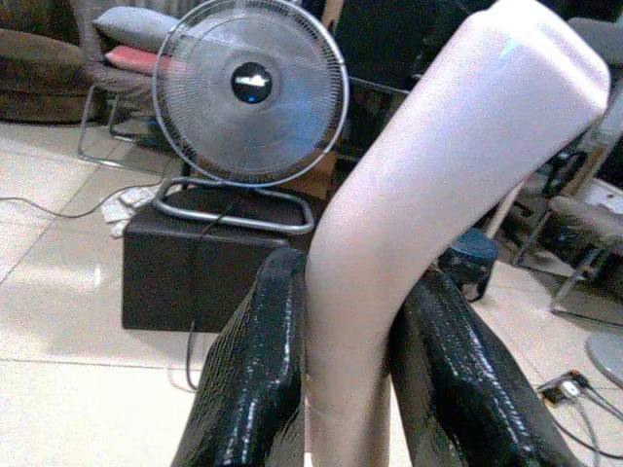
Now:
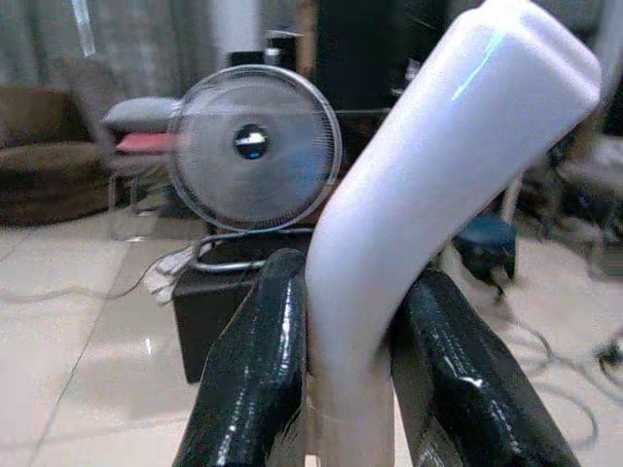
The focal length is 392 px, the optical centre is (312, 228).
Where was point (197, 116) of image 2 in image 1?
[197, 39]
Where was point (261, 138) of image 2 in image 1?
[262, 82]
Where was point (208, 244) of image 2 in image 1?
[179, 186]
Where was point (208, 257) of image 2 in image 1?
[175, 199]
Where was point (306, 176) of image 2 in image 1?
[301, 138]
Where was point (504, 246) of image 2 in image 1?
[483, 264]
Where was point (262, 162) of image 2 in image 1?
[258, 110]
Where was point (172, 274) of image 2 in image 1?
[134, 209]
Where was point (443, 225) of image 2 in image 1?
on the gripper
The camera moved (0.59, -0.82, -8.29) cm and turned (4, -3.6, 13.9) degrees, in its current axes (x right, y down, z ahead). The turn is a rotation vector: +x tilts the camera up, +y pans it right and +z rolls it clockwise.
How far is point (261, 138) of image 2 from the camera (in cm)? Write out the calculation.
In image 1: (262, 82)
Lens distortion: small
With the camera's turn undone = (262, 82) rotated by (-4, 3.6, -13.9) degrees = (258, 126)
Parallax in y = 126 - 138 = -12 px
Pixels from centre = 126 - 228 = -102 px
Depth = (focal length * move down - pixels from centre * move ahead) / parallax = (392 * (-0.82) - (-102) * (-8.29)) / (-12) = (-321.44 - 845.58) / (-12) = -1167.02 / (-12) = 97.3 cm
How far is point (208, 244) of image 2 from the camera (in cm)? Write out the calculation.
In image 1: (179, 186)
Lens distortion: small
With the camera's turn undone = (179, 186) rotated by (-4, 3.6, -13.9) degrees = (203, 243)
Parallax in x = 203 - 208 = -5 px, too small to triangulate
Depth by eye ~ 114.9 cm
